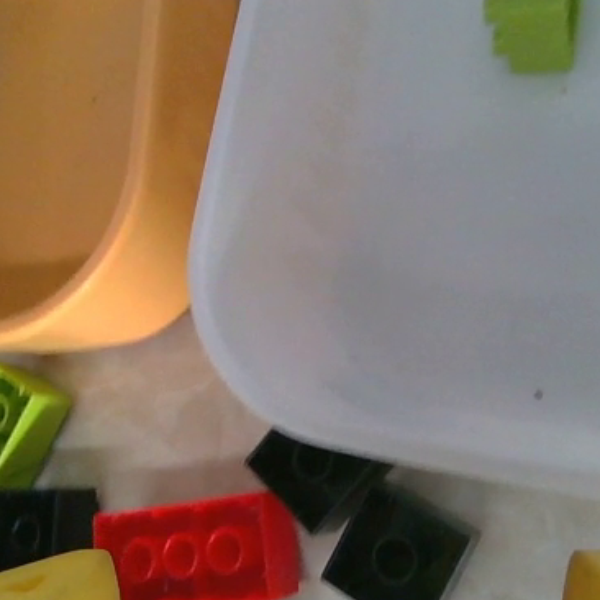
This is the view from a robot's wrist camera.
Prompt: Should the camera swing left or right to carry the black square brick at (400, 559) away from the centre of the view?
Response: left

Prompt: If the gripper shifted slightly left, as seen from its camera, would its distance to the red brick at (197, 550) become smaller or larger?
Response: smaller

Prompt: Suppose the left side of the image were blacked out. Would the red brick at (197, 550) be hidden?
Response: yes

